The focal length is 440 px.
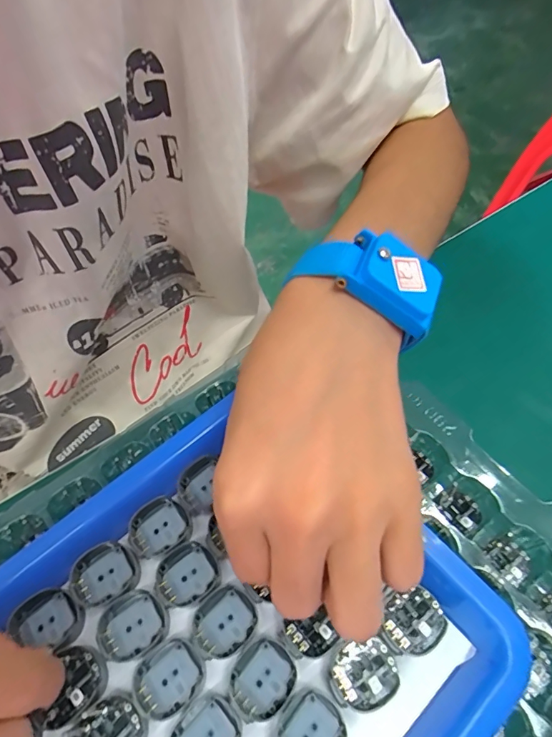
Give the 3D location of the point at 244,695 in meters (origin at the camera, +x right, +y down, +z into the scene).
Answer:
(-0.013, 0.137, 0.183)

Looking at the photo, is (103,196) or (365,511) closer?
(365,511)

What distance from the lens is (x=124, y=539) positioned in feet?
0.69

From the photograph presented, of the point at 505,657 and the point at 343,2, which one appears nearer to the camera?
the point at 505,657

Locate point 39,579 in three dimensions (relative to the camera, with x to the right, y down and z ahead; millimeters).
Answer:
(-110, 98, 203)

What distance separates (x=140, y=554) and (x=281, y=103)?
24.5 centimetres

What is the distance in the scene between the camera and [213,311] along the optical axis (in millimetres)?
363

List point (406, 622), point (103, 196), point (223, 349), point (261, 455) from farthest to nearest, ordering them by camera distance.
point (223, 349)
point (103, 196)
point (406, 622)
point (261, 455)

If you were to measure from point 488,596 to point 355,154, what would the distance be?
0.789 feet

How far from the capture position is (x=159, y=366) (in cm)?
35.8

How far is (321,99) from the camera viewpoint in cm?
23.4

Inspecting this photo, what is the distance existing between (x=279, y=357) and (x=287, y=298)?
0.089 feet

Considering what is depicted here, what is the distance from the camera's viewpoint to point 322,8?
206 millimetres

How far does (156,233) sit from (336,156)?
0.13 m

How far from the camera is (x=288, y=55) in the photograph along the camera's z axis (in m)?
0.22

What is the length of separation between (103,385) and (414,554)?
0.26 m

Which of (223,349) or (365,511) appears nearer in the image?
(365,511)

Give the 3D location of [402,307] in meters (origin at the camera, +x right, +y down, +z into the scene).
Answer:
(0.046, -0.022, 0.159)

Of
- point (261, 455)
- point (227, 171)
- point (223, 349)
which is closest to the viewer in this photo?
point (261, 455)

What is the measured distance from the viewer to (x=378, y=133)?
0.26 metres

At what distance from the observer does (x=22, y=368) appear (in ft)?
0.89

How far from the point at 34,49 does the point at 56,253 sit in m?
0.09

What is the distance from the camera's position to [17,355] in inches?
10.42
